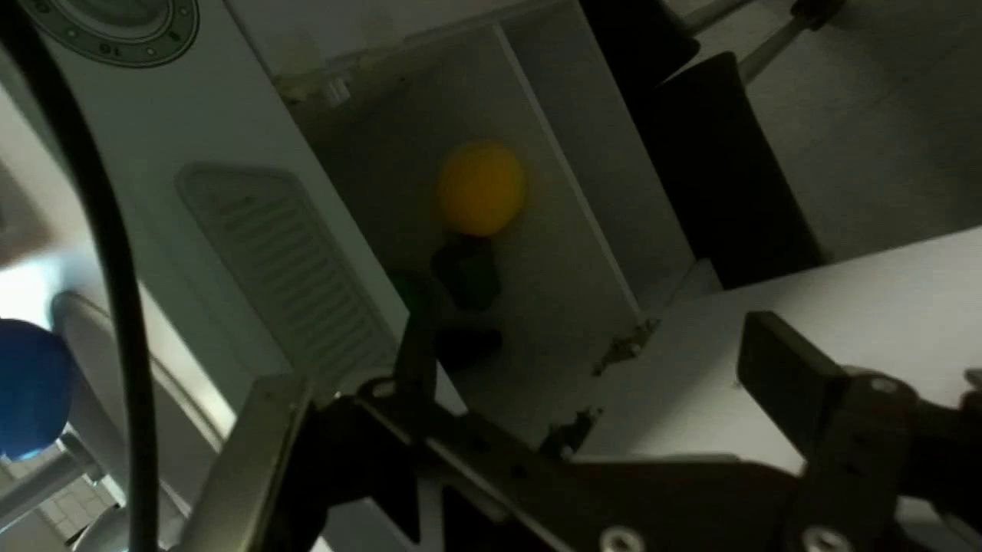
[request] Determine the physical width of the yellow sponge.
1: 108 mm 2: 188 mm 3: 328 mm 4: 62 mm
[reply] 4
